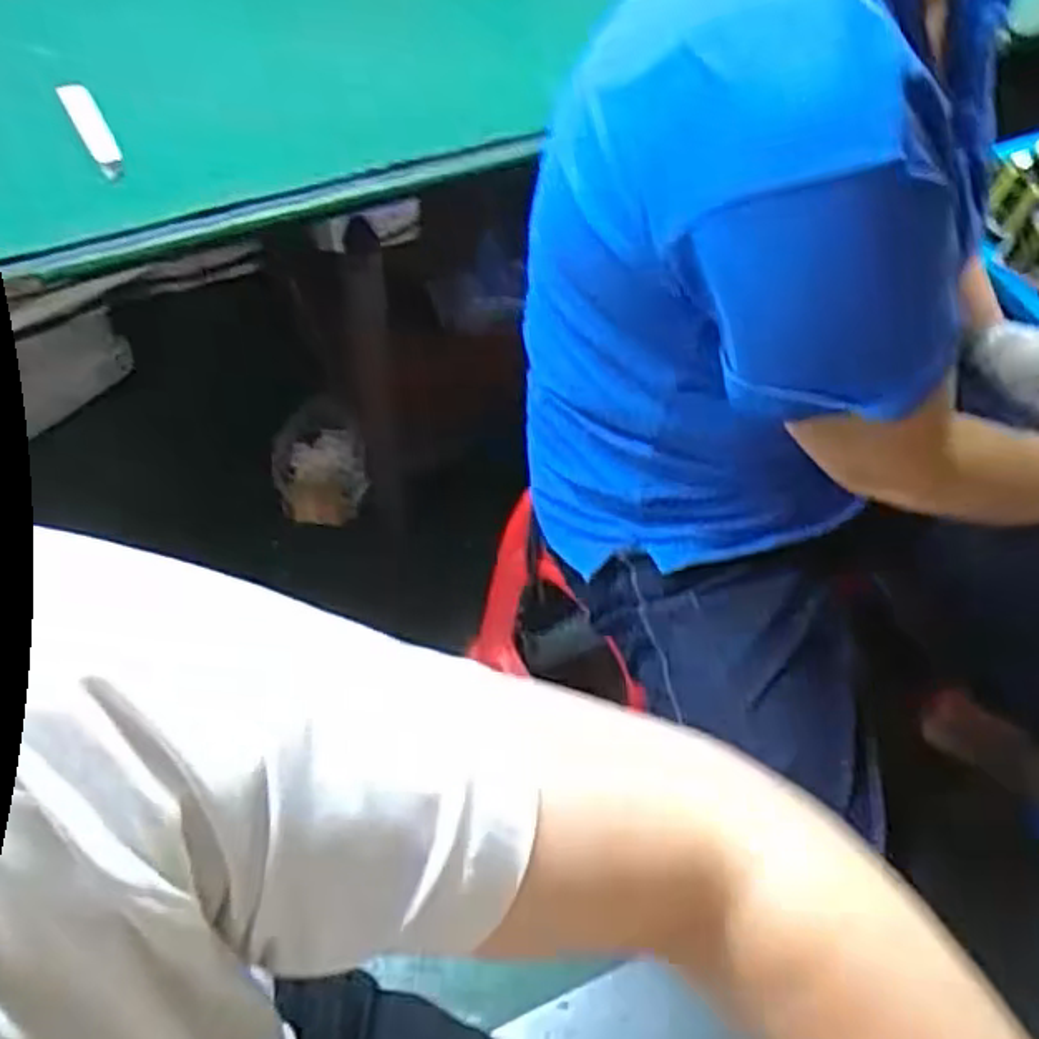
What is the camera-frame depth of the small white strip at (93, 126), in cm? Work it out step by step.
Edges: (67, 84), (118, 176)
True size across the line of sight ≈ 9.3 cm
Size in pixels = sqrt((118 - 67)^2 + (176 - 84)^2) = 105 px
Focal length ≈ 980 px
Distance = focal length * true size / size in pixels = 980 * 9.3 / 105 = 86.8 cm
